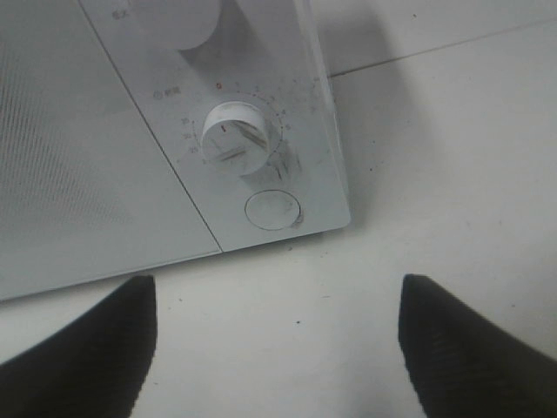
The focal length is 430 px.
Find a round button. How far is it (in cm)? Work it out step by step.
Pixel: (272, 209)
Edge pixels: (244, 210), (300, 210)
Span in pixels = 300 - 244 = 56 px
Physical span ≈ 3.6 cm
Depth = focal length × physical span / span in pixels = 430 × 3.6 / 56 = 27.6 cm
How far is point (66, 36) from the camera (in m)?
0.21
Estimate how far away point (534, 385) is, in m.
0.07
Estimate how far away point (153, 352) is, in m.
0.11
